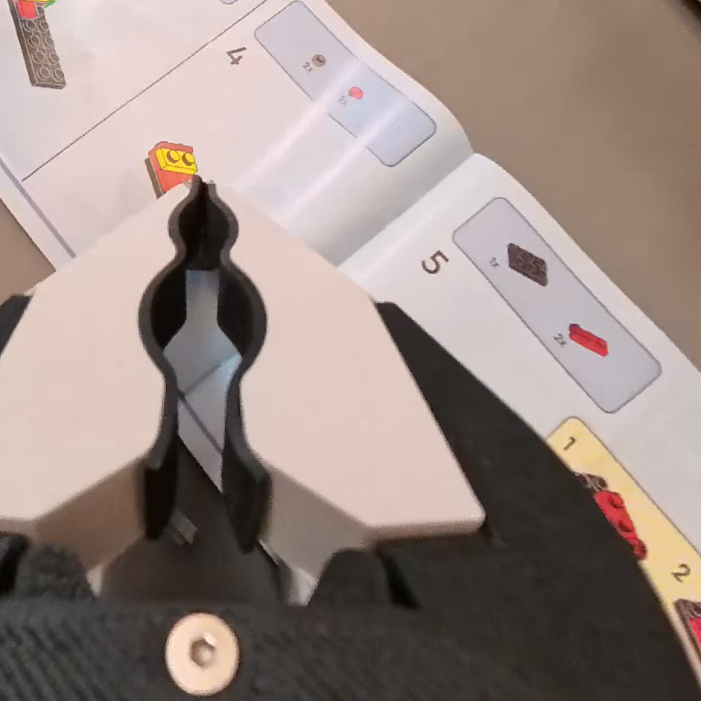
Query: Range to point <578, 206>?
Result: Approximately 0.17 m
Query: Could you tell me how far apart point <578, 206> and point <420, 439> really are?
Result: Approximately 0.11 m
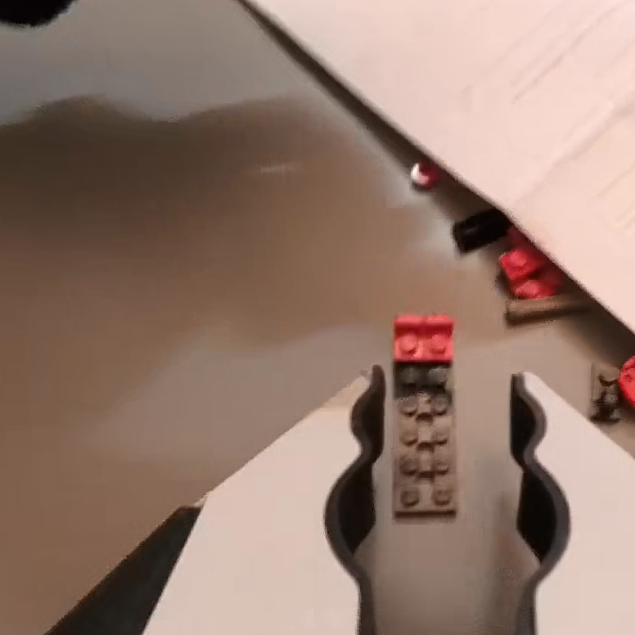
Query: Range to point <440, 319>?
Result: Approximately 0.17 m
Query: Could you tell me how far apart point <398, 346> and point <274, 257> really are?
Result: Approximately 0.05 m
